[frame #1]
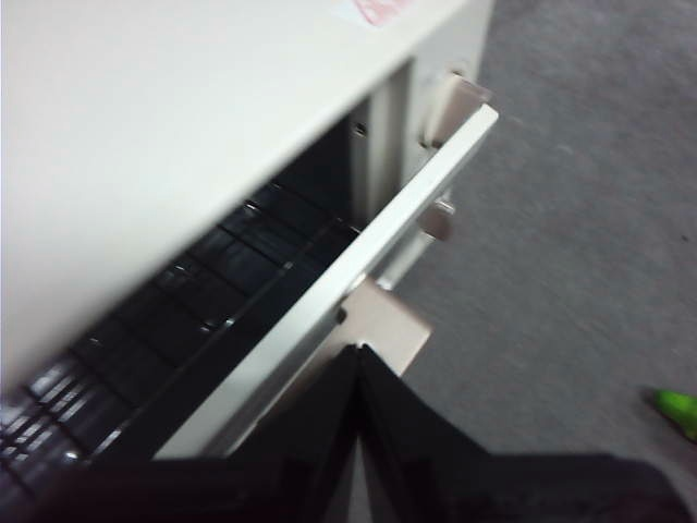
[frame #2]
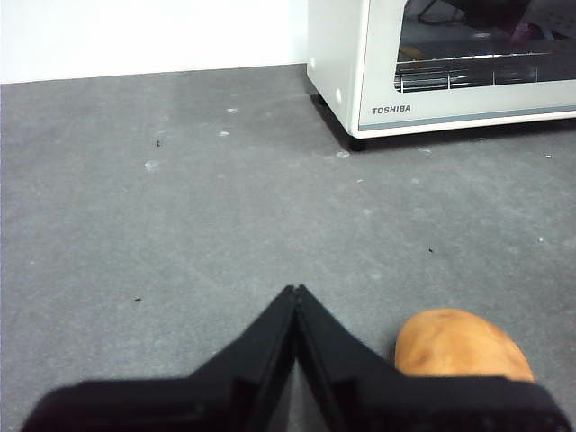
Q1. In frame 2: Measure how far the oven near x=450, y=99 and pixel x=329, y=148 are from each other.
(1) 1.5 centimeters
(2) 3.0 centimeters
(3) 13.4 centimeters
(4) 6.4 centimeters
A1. 3

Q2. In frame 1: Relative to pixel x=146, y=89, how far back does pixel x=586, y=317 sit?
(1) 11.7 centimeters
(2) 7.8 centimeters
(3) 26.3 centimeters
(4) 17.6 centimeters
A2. 4

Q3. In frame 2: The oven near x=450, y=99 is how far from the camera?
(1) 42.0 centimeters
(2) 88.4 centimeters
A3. 1

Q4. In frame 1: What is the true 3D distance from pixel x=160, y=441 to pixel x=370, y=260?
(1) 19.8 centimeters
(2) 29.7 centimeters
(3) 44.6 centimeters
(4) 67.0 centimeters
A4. 1

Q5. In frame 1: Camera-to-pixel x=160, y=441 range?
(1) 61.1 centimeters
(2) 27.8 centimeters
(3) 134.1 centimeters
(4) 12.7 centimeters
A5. 2

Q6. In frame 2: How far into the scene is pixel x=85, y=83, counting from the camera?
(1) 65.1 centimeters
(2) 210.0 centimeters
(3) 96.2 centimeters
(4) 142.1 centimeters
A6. 1

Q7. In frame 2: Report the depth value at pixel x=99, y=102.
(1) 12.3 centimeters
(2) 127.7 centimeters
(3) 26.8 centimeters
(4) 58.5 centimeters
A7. 4

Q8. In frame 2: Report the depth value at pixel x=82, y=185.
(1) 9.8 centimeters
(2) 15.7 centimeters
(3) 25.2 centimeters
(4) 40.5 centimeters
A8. 4

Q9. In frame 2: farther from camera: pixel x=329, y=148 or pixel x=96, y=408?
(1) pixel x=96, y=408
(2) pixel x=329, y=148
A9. 2

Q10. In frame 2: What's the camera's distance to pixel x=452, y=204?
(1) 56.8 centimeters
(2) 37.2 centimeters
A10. 2

